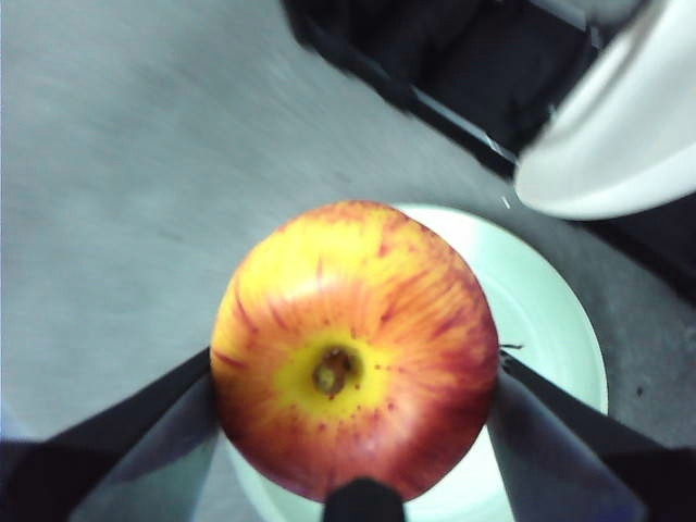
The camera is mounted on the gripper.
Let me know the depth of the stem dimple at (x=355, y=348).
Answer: I'd estimate 10.3 cm.
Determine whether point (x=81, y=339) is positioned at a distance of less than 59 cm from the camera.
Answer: yes
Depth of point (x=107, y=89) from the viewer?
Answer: The camera is 37.0 cm from point (x=107, y=89).
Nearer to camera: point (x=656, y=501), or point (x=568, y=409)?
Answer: That would be point (x=656, y=501).
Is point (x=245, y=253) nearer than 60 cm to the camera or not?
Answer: yes
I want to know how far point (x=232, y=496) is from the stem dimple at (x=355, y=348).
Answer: About 23.3 cm, straight-line.
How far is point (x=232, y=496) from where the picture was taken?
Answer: Its depth is about 28.9 cm.
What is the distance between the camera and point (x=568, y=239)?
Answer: Roughly 30.1 cm from the viewpoint.
